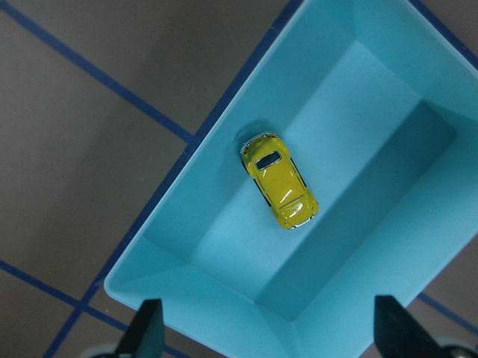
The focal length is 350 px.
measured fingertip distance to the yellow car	0.21 m.
